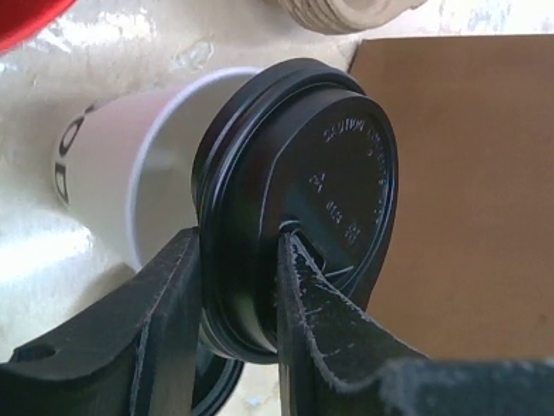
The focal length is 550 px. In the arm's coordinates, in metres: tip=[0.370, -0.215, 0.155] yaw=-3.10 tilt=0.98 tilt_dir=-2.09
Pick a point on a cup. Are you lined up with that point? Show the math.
Cup: pixel (129, 197)
Going straight down, the gripper lands at: (238, 242)
Error right in the picture ≈ -0.015 m
Error up in the picture ≈ 0.010 m
Picture right, in the arm's axes = (cos(yaw), sin(yaw)) = (cos(-3.10), sin(-3.10)) = (-0.999, -0.042)
Picture up, in the arm's axes = (-sin(yaw), cos(yaw)) = (0.042, -0.999)
Move = error right × picture right + error up × picture up = -0.015 × (-0.999, -0.042) + 0.010 × (0.042, -0.999) = (0.015, -0.009) m
Target = tip + move = (0.370, -0.215) + (0.015, -0.009) = (0.385, -0.224) m
Length of the move = √(0.015² + (-0.009)²) = 0.017 m
Lined up (within 0.02 m)? 0.017 < 0.02, so yes
